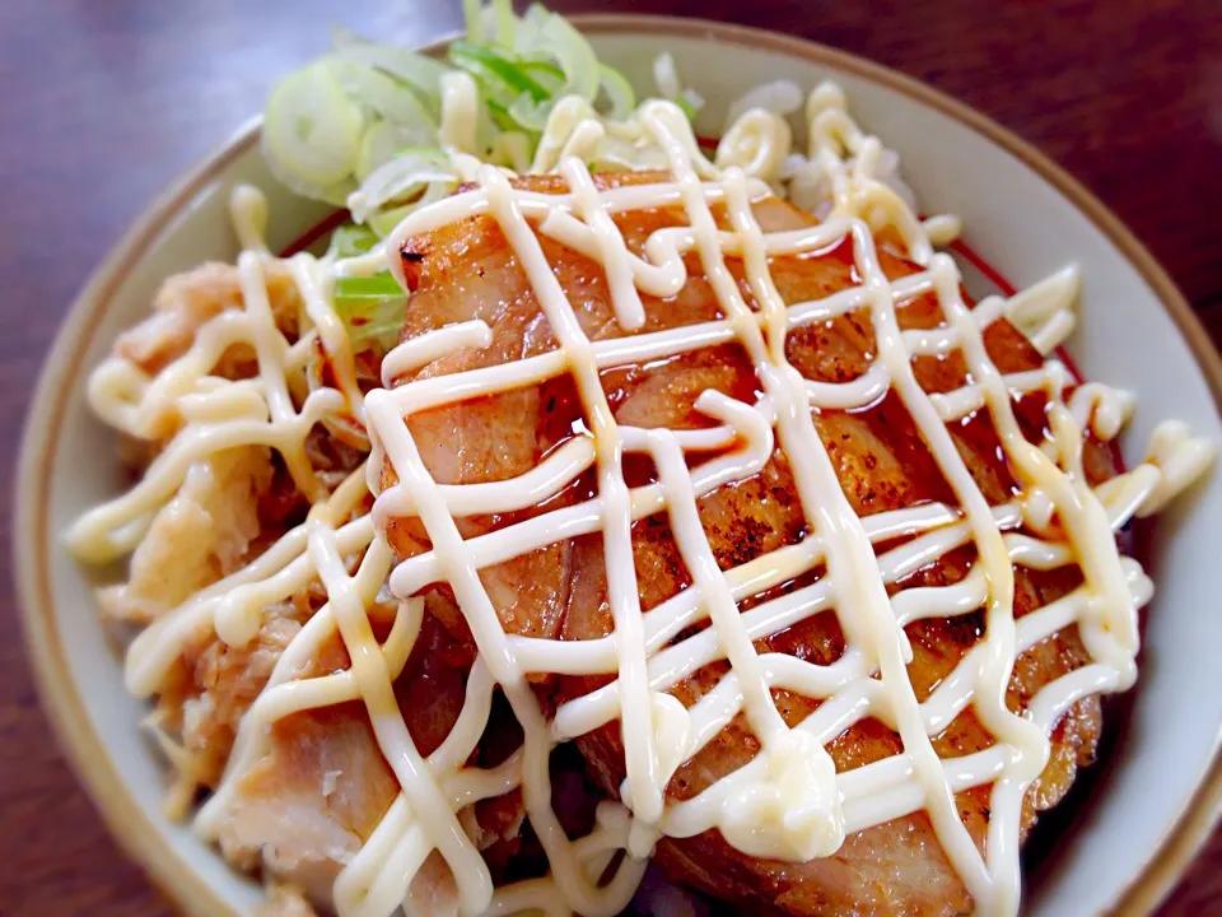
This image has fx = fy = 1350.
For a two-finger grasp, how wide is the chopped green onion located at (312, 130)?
about 16 millimeters

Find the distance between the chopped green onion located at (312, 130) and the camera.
about 166 millimeters

